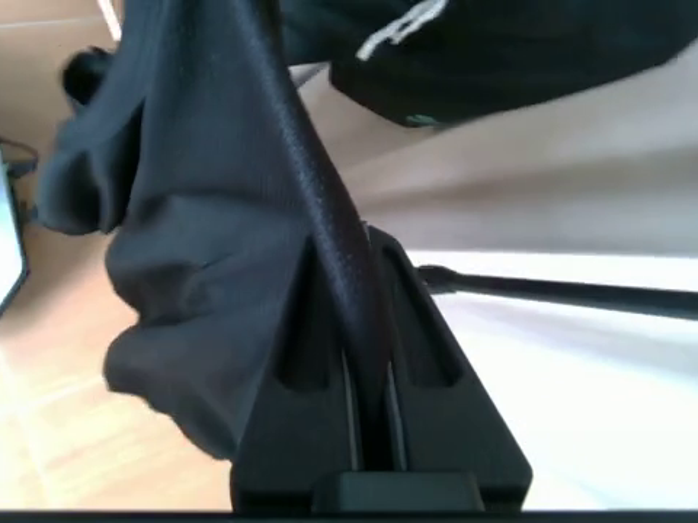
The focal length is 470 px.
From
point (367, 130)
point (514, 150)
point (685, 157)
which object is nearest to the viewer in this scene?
point (685, 157)

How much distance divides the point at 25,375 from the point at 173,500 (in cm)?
49.5

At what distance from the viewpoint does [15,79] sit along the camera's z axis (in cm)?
90.6

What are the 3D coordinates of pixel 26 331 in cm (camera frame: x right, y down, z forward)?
(-74.0, 16.2, 101.1)

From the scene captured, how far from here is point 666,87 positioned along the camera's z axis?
488 mm

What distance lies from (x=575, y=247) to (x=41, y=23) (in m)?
1.092

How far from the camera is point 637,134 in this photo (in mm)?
526

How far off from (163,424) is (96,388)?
0.636 ft

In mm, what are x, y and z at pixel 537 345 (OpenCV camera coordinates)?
(285, 128, 733)

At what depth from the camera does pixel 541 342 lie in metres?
0.724

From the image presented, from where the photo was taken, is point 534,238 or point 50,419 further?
point 50,419

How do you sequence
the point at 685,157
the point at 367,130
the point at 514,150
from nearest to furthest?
1. the point at 685,157
2. the point at 514,150
3. the point at 367,130

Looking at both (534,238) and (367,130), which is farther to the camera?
(367,130)

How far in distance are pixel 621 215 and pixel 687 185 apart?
0.253 ft

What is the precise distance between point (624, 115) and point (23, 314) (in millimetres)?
1179

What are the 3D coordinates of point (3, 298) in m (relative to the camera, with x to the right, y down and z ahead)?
(-0.613, 0.066, 0.778)

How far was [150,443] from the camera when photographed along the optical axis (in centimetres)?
115.6

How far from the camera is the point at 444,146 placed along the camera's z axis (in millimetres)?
781

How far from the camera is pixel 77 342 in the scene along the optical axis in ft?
3.490

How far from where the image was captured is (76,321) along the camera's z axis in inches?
41.68

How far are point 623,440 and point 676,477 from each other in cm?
6.6

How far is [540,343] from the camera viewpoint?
2.384ft

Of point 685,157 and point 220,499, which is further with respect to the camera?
point 220,499
